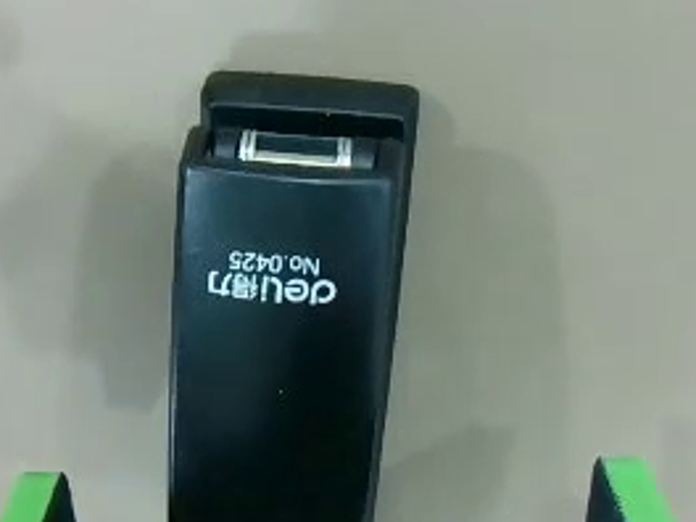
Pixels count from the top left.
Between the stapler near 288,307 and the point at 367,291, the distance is 1 cm.
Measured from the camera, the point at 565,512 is 19 cm away.
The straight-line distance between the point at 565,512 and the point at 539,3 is 10 cm.
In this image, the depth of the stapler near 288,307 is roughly 12 cm.
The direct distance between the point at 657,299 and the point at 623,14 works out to 5 cm.
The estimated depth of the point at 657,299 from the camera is 16 cm.
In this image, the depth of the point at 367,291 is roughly 12 cm.
